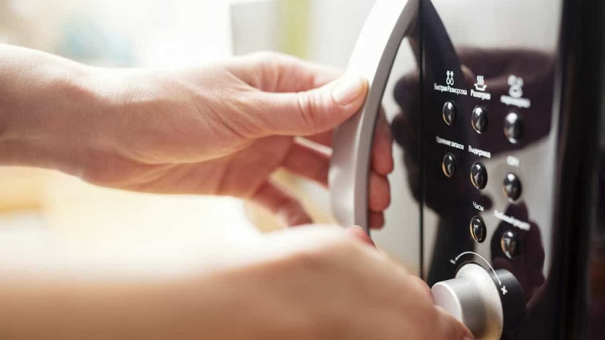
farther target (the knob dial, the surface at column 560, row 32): the knob dial
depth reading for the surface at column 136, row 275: 37.1 centimetres
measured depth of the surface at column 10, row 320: 35.0 centimetres
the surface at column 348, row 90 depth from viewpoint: 53.5 centimetres
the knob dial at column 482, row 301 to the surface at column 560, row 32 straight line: 14.6 centimetres
